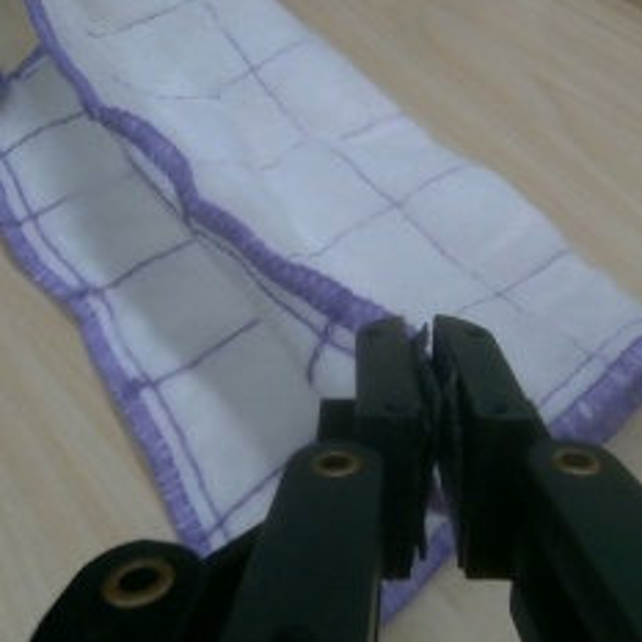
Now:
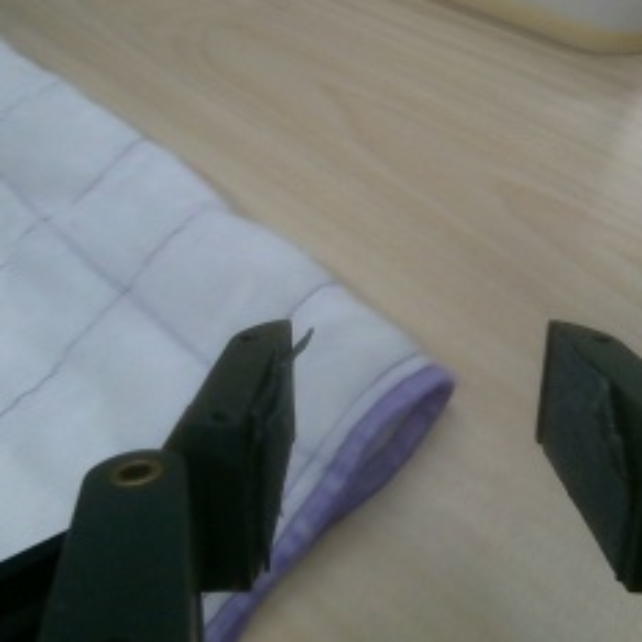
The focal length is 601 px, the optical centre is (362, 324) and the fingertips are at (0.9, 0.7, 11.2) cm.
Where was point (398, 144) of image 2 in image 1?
[608, 146]
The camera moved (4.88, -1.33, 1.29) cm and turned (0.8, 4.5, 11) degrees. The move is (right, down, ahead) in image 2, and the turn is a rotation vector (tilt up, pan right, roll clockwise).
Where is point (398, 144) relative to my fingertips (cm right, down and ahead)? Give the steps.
Match in image 1: (608, 146)
Lens distortion: small
Without the rotation = (608, 146) rotated by (-0.8, -4.5, -11) degrees = (518, 122)
Disparity in x = 518 - 398 = 120 px
Pixels from centre = 518 - 362 = 156 px
Depth = (focal length * move right - pixels from centre * move ahead) / disparity = (601 * 4.88 - 156 * 1.29) / 120 = (2932.88 - 201.24) / 120 = 2731.64 / 120 = 22.8 cm
Right of the camera = (x - centre x) * depth / focal length = (398 - 362) * 22.8 / 601 = 1.4 cm
Down from the camera = (y - centre y) * depth / focal length = (144 - 324) * 22.8 / 601 = -6.8 cm
Offset = (right, down, depth) - fingertips = (1.4, -6.8, 22.8) - (0.9, 0.7, 11.2) = (0.5, -7.5, 11.6) cm
Between the fingers? no
